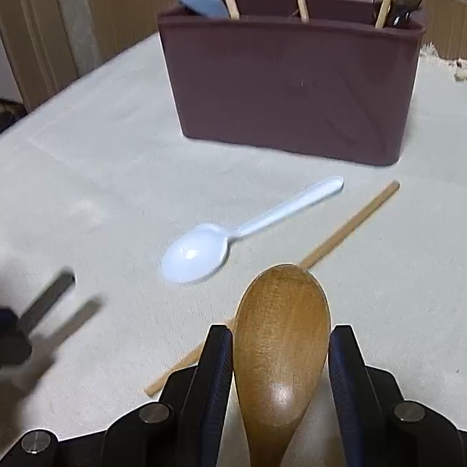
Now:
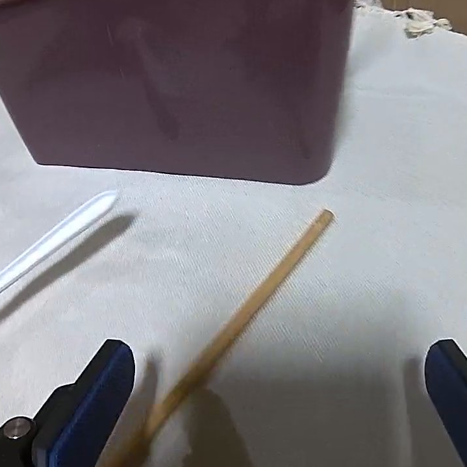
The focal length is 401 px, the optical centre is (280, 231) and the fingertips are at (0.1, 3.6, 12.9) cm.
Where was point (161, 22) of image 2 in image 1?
[296, 55]
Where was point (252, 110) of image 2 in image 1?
[352, 114]
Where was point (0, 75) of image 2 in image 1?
[173, 72]
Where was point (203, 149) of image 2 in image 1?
[313, 139]
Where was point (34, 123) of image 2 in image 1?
[192, 109]
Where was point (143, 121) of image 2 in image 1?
[273, 117]
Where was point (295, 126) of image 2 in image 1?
[377, 132]
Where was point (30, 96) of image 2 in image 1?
[193, 90]
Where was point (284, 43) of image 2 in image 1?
[376, 74]
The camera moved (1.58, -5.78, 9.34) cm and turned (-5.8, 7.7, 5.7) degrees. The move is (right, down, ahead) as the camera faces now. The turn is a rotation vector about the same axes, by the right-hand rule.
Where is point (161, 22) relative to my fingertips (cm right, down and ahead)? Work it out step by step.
Match in image 1: (296, 55)
Lens distortion: too large to triangulate
Depth ≈ 12.7 cm
Right of the camera ≈ -4.3 cm
Down from the camera ≈ -7.6 cm
Offset = (right, down, depth) - fingertips = (-4.3, -7.6, 12.7) - (0.1, 3.6, 12.9) = (-4.4, -11.2, -0.2) cm
Between the fingers? no
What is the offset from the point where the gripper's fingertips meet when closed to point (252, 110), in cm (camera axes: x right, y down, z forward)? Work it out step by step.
Match in image 1: (352, 114)
Lens distortion: too large to triangulate
Depth ≈ 15.7 cm
Right of the camera ≈ -1.1 cm
Down from the camera ≈ -4.9 cm
Offset = (right, down, depth) - fingertips = (-1.1, -4.9, 15.7) - (0.1, 3.6, 12.9) = (-1.2, -8.5, 2.8) cm
Between the fingers? no
